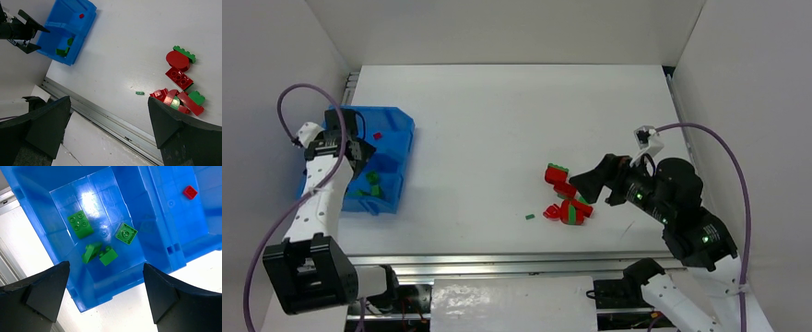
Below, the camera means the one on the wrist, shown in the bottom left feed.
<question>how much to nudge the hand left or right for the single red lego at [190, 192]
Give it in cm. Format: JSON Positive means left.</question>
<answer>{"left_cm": -16.3}</answer>
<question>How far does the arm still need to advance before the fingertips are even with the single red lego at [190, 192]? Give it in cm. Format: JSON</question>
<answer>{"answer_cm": 18.1}</answer>
